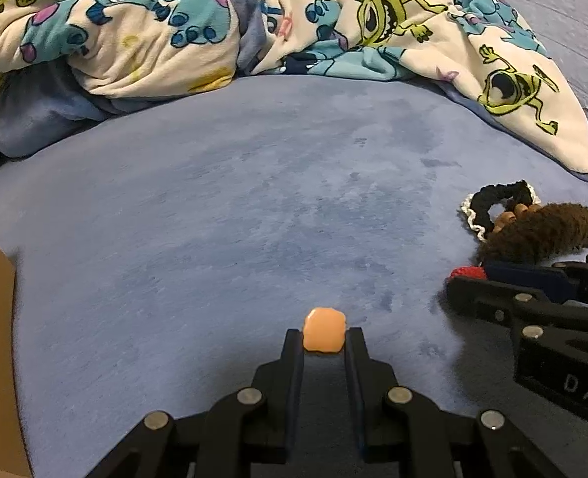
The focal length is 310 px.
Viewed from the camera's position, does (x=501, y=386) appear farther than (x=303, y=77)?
No

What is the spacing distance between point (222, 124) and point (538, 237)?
304mm

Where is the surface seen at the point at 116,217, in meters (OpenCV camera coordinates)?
(-0.142, -0.019, 0.213)

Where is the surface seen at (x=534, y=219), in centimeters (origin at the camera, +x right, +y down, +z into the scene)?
(13.9, -1.4, 13.8)

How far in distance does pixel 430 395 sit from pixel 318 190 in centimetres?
15.3

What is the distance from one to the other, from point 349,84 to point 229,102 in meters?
0.169

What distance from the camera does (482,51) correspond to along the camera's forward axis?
305mm

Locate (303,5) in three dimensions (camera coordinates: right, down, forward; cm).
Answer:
(0.5, -39.0, 40.0)

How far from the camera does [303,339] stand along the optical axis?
0.118m

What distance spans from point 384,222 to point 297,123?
0.161 m

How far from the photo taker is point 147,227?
0.201m

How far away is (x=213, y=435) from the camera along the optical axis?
2.43 inches

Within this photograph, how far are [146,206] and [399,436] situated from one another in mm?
224

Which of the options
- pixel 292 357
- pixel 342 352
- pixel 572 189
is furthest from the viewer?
pixel 572 189

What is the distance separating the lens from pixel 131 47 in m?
0.302

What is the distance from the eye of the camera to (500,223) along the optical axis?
154 mm

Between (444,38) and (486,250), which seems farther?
(444,38)

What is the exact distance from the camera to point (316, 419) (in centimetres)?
11.4

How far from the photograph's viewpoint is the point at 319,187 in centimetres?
22.1

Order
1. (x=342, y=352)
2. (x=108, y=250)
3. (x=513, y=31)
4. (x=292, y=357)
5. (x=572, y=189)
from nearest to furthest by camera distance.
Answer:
1. (x=292, y=357)
2. (x=342, y=352)
3. (x=108, y=250)
4. (x=572, y=189)
5. (x=513, y=31)

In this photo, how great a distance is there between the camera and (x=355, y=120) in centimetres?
30.1

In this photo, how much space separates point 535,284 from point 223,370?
0.521ft

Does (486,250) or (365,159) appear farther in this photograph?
(365,159)
